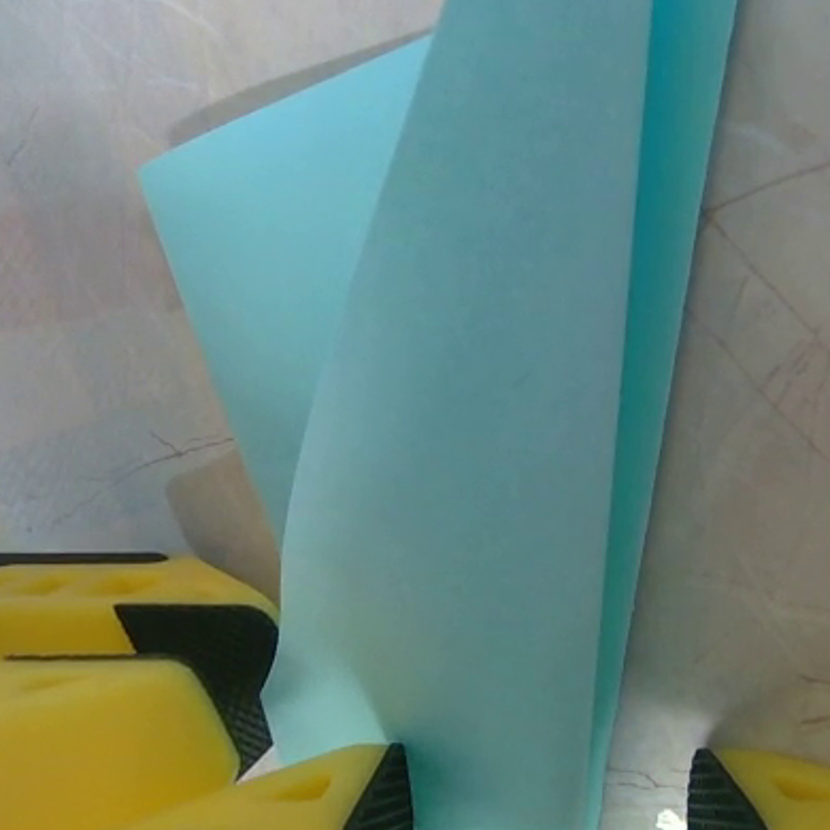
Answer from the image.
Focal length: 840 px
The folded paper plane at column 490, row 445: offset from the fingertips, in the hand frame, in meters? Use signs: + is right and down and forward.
-0.007, -0.037, 0.009
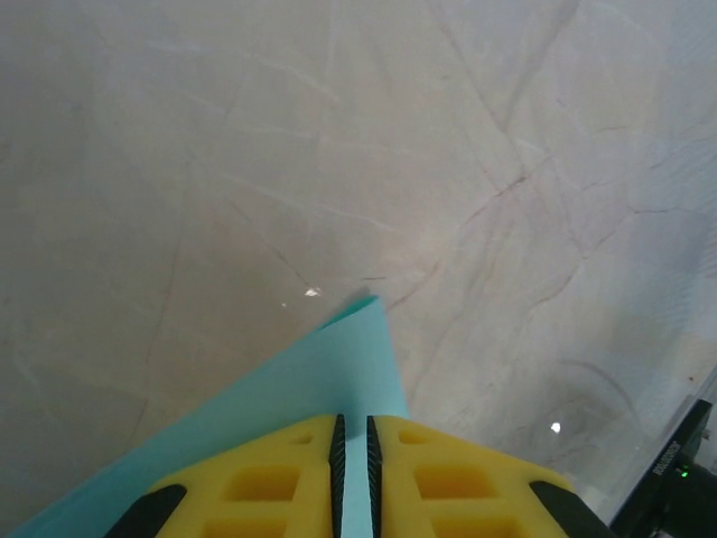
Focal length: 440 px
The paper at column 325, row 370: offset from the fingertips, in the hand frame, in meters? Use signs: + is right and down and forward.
-0.006, -0.016, 0.002
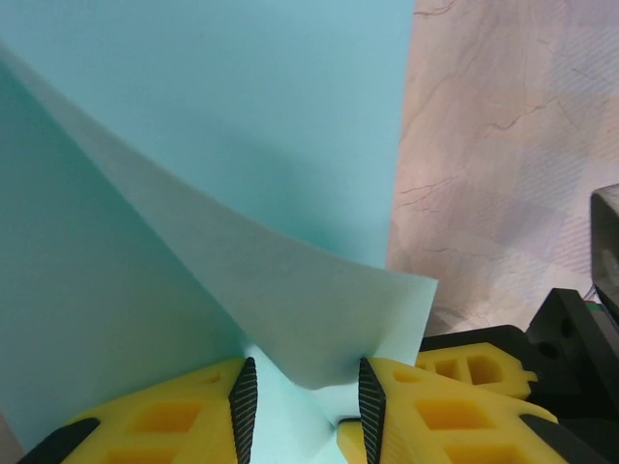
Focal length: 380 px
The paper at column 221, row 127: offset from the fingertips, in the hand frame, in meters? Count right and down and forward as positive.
-0.016, -0.060, 0.002
